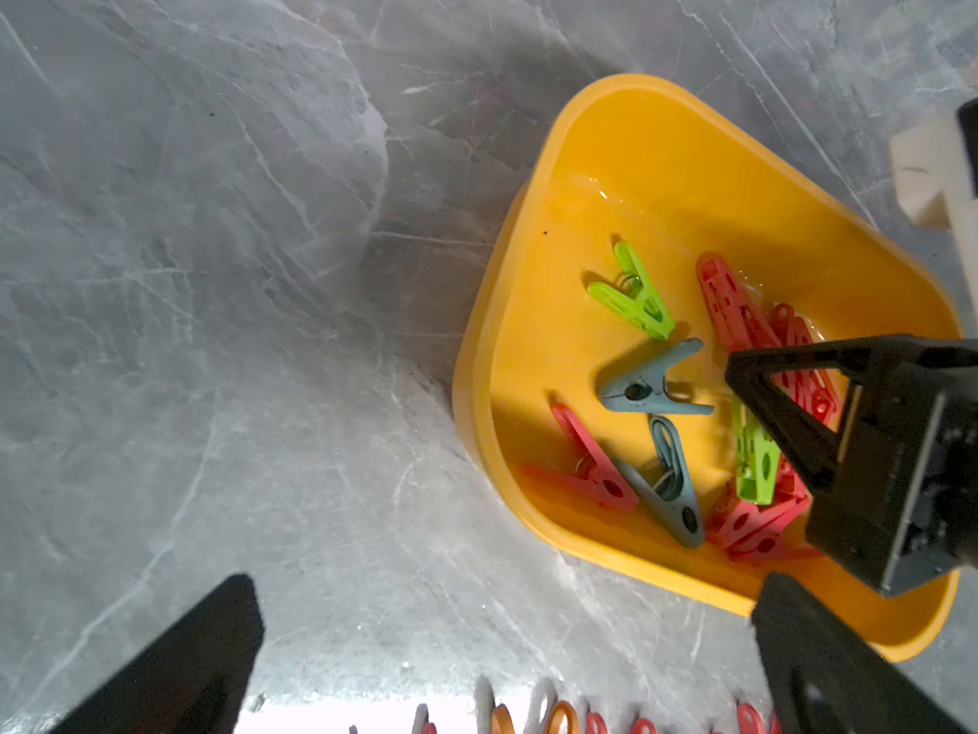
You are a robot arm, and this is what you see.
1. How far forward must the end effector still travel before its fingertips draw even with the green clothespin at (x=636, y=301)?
~0.157 m
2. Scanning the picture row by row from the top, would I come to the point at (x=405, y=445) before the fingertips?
yes
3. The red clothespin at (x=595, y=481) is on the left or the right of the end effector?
right
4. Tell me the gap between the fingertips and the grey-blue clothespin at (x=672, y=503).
~0.157 m
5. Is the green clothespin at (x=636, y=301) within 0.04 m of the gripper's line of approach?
no
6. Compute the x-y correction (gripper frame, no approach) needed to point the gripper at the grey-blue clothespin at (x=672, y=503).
right: 0.070 m and down: 0.090 m
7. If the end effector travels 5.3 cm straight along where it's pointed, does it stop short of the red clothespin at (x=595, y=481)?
yes
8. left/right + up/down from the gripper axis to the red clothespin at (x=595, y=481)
right: 0.033 m and down: 0.075 m
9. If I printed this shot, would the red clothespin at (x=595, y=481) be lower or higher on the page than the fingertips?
higher
